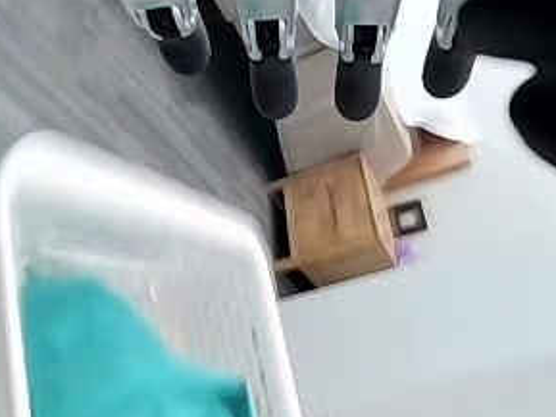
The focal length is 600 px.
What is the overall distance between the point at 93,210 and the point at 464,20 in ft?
0.90

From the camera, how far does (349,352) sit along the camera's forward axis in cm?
160.5

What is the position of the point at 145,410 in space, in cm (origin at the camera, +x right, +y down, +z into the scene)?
(-7.1, 10.8, 33.2)

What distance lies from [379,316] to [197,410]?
1304 mm

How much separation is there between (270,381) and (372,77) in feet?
1.00

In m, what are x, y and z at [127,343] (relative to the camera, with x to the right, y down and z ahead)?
(-0.085, 0.076, 0.349)

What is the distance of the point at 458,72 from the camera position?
0.14 meters

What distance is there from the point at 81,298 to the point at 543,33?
32.4 cm

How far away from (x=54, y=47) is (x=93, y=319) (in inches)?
40.95

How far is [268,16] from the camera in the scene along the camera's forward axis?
5.86 inches

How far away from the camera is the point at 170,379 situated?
35.7cm

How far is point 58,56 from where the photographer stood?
4.093 feet

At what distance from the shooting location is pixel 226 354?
439 millimetres

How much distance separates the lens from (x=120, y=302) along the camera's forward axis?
1.187ft

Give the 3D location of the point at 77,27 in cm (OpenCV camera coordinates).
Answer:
(-44.4, -40.1, 134.5)

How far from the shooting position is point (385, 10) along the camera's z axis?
0.14 meters

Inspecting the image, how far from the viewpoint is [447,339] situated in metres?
1.51

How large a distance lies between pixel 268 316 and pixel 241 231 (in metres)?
0.07
